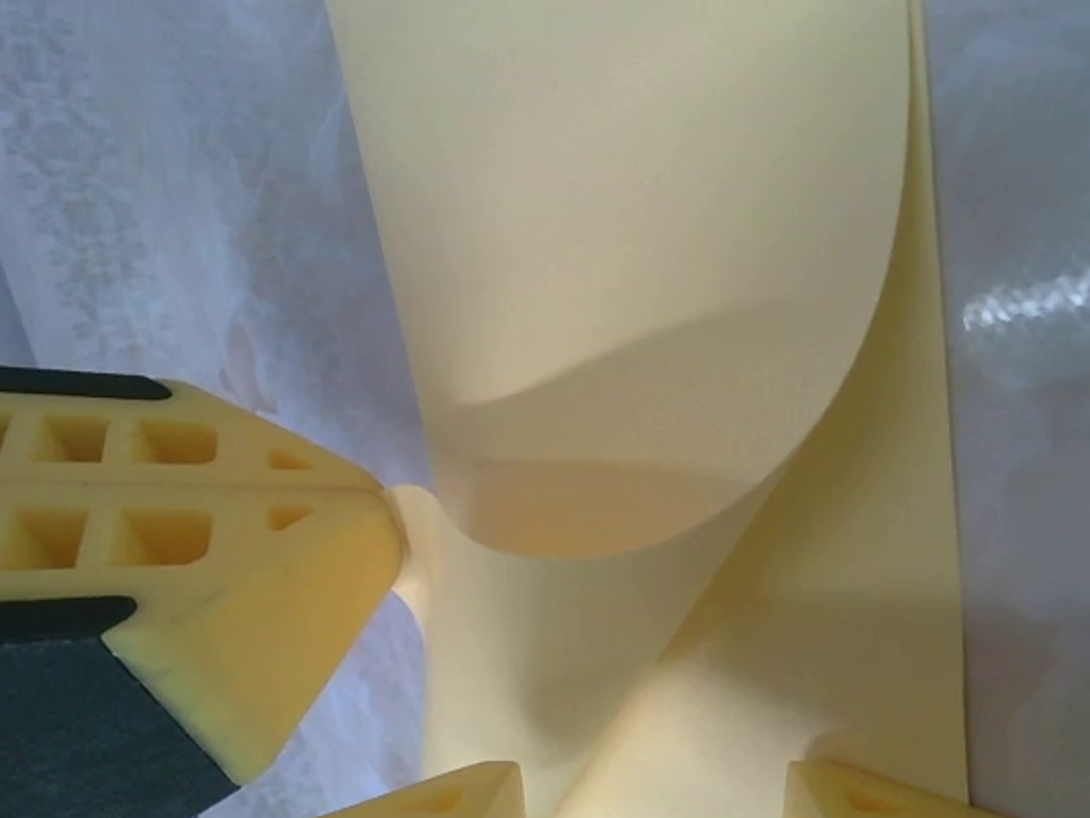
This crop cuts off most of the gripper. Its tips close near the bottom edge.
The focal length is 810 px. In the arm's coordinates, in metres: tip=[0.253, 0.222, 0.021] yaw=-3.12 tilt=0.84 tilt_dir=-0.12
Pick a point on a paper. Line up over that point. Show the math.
Paper: pixel (639, 198)
Where the gripper would land: (730, 754)
Gap right in the image ≈ -0.014 m
Gap up in the image ≈ 0.065 m
Image right, in the arm's axes = (cos(yaw), sin(yaw)) = (cos(-3.12), sin(-3.12)) = (-1.000, -0.022)
Image up, in the arm's axes = (-sin(yaw), cos(yaw)) = (0.022, -1.000)
Move = gap right × image right + gap up × image up = -0.014 × (-1.000, -0.022) + 0.065 × (0.022, -1.000) = (0.015, -0.065) m
New position = tip + move = (0.253, 0.222) + (0.015, -0.065) = (0.268, 0.157) m
Distance to move = √(0.015² + (-0.065)²) = 0.067 m
Lined up before moving (within 0.02 m)? 0.067 ≥ 0.02, so no
